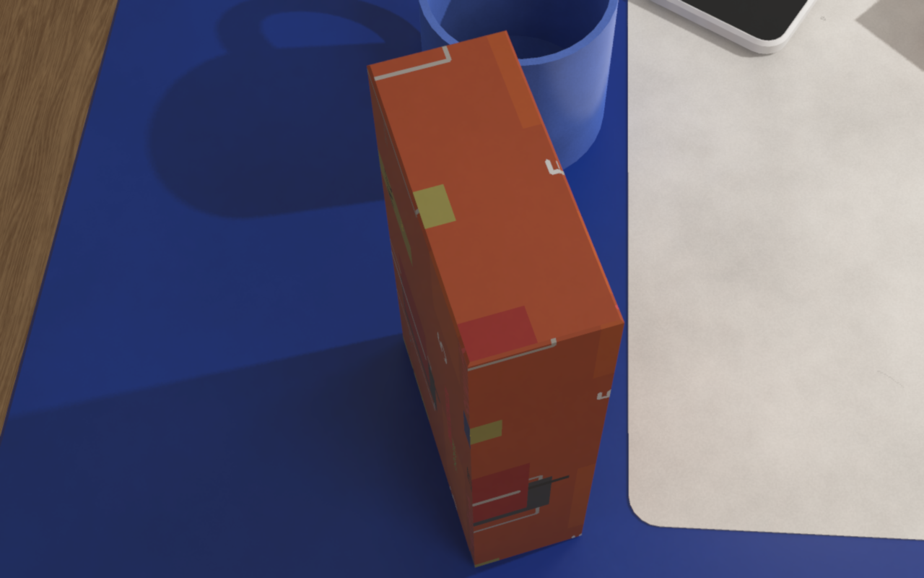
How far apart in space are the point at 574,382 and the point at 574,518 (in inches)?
4.65

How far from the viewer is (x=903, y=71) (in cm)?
55.7

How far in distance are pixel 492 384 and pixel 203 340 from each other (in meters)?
0.210

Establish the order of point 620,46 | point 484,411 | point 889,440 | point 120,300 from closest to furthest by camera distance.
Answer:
point 484,411 → point 889,440 → point 120,300 → point 620,46

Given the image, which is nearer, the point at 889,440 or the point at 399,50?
the point at 889,440

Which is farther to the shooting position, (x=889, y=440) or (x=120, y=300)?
(x=120, y=300)

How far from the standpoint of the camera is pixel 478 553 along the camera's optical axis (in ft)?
1.466

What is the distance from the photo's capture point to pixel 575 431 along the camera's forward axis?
14.61 inches

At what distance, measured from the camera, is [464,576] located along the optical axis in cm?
45.9

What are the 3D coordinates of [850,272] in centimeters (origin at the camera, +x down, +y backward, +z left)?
(-0.6, -51.2, -15.2)

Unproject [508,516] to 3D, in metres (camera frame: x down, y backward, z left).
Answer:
(0.073, -0.420, -0.015)

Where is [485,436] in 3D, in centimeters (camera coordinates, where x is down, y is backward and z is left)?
(4.0, -35.3, -0.6)

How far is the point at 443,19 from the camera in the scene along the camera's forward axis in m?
0.532

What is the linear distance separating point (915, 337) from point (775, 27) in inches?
5.86

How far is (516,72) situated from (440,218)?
0.163 feet

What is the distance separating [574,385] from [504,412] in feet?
0.064

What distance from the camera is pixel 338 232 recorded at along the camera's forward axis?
526 mm

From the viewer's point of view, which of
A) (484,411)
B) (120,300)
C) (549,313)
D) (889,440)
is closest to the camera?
(549,313)

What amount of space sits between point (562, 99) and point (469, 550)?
0.559 feet

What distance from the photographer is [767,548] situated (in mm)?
462

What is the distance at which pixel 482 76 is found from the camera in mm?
350

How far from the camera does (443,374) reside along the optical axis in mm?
377

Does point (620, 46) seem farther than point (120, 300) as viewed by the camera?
Yes
